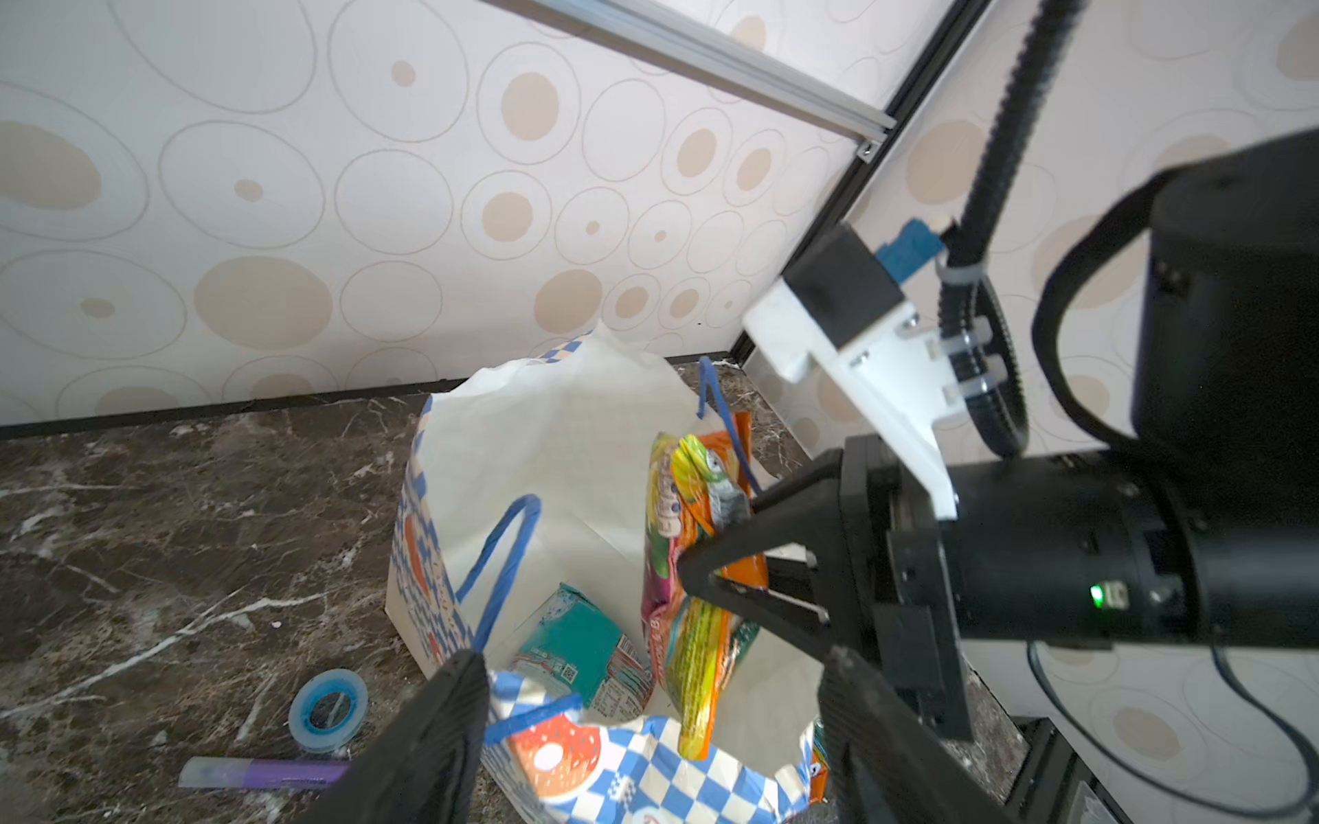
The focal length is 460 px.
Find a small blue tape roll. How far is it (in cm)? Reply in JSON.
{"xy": [332, 682], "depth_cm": 35.7}
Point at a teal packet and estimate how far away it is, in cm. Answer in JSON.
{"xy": [579, 656], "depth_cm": 43.2}
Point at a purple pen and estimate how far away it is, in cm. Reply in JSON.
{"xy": [208, 774], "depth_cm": 30.6}
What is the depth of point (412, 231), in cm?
47.7
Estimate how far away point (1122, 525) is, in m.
0.128
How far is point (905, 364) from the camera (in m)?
0.152
